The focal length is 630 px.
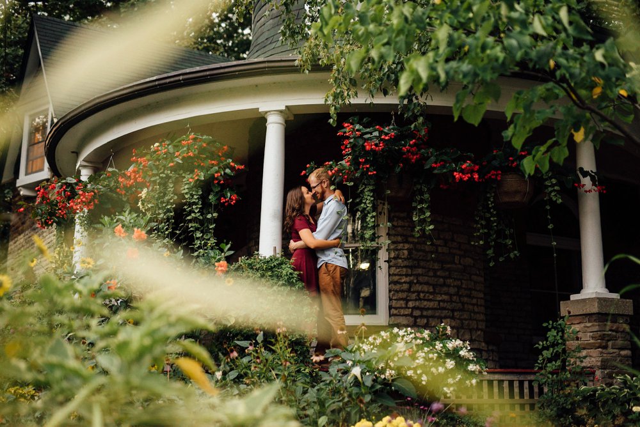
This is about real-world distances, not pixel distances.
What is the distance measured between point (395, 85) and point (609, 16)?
299cm

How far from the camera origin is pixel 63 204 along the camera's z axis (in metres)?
7.66

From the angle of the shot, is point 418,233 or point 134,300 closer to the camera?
point 134,300

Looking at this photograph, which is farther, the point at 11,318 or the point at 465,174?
the point at 465,174

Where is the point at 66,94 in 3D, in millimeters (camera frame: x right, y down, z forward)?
(-4386, -2068, 10984)

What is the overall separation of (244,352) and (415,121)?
3484 mm

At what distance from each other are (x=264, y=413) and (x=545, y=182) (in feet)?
15.5

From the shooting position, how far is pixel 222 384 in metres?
4.08

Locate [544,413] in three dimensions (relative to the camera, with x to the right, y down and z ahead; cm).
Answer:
(193, 172, 544)

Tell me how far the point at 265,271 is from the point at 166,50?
10427 millimetres

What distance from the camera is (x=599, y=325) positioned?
20.0ft

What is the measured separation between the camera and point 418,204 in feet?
21.1

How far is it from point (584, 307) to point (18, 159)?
1291cm

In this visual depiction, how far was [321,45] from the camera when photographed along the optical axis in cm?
554

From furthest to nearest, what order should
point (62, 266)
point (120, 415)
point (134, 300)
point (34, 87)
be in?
point (34, 87), point (62, 266), point (134, 300), point (120, 415)

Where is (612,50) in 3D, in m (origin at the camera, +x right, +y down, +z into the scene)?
(1.23, -0.68, 2.67)

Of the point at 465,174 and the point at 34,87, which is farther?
the point at 34,87

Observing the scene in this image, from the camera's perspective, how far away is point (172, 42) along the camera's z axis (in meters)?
20.3

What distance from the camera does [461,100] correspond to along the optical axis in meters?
2.75

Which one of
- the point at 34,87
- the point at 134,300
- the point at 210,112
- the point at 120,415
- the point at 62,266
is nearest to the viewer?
the point at 120,415

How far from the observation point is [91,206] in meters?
7.13

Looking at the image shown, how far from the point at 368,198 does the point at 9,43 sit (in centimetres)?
1484

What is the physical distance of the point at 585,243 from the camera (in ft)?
21.3
